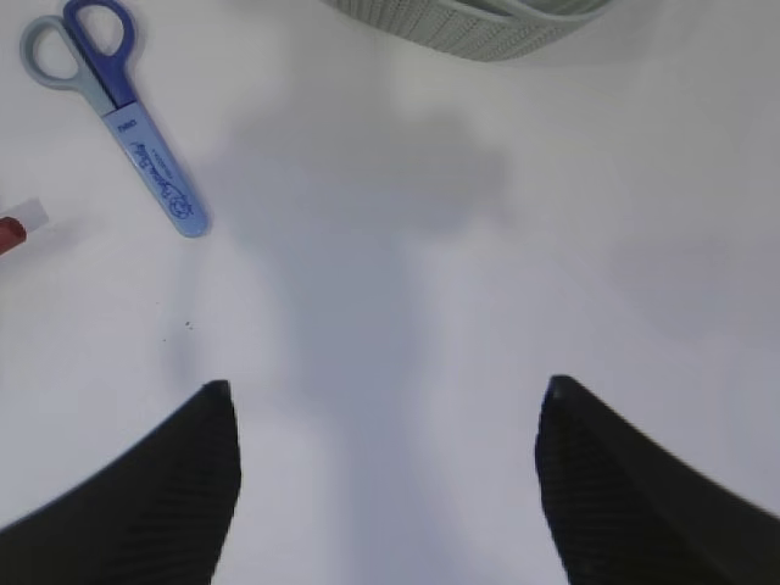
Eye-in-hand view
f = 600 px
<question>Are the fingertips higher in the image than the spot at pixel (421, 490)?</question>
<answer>Yes.</answer>
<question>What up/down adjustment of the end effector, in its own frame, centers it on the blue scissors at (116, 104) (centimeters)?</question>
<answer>2.6 cm up.</answer>
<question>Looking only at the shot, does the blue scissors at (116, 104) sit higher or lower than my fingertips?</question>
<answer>Higher.</answer>
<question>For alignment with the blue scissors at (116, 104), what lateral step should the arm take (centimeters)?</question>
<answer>12.4 cm left.</answer>
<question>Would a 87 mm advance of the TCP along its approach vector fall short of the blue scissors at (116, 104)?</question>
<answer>yes</answer>
